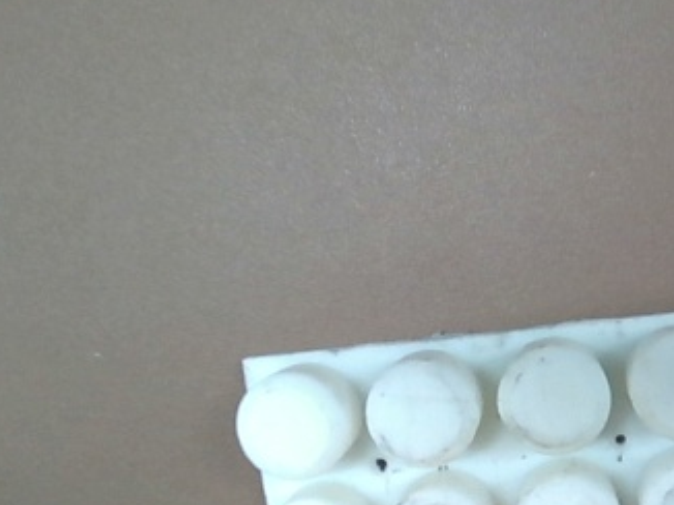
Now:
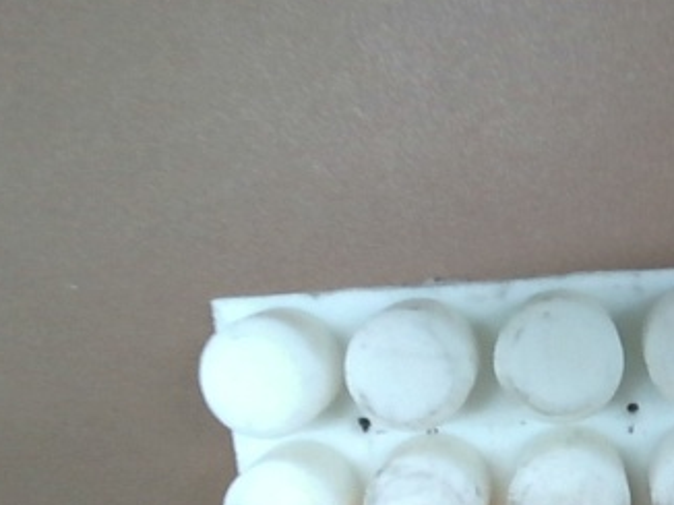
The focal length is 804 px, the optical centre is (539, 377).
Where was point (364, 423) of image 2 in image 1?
[381, 463]
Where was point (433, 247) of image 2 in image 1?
[438, 305]
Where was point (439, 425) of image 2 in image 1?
[449, 462]
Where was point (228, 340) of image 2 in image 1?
[262, 393]
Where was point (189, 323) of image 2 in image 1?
[222, 382]
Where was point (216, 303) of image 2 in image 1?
[246, 362]
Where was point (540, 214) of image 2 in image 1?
[532, 272]
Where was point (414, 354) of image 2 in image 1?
[427, 399]
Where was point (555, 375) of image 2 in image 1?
[551, 412]
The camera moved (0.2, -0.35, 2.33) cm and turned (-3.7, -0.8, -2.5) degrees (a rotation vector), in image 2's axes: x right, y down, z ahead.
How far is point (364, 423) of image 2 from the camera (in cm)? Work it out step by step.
In image 1: (381, 463)
Lens distortion: small
Without the rotation = (381, 463) rotated by (3.7, 0.8, 2.5) degrees = (391, 404)
Disparity in x = 391 - 364 = 27 px
Pixels from centre = 391 - 539 = -148 px
Depth = (focal length × move right - pixels from centre × move ahead) / disparity = (804 × 0.2 - (-148) × 2.33) / 27 = (160.8 - (-344.84)) / 27 = 505.64 / 27 = 18.7 cm
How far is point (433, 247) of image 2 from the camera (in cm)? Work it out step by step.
In image 1: (438, 305)
Lens distortion: small
Without the rotation = (438, 305) rotated by (3.7, 0.8, 2.5) degrees = (453, 248)
Disparity in x = 453 - 433 = 20 px
Pixels from centre = 453 - 539 = -86 px
Depth = (focal length × move right - pixels from centre × move ahead) / disparity = (804 × 0.2 - (-86) × 2.33) / 20 = (160.8 - (-200.38)) / 20 = 361.18 / 20 = 18.1 cm
